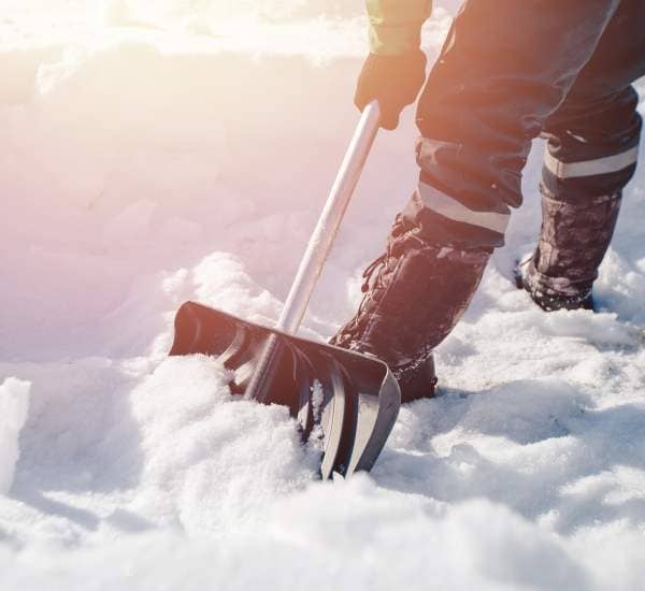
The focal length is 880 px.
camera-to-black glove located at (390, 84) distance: 172 centimetres
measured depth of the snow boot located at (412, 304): 163 centimetres
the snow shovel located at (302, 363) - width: 38 centimetres
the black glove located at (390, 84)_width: 12 centimetres
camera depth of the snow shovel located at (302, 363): 159 centimetres
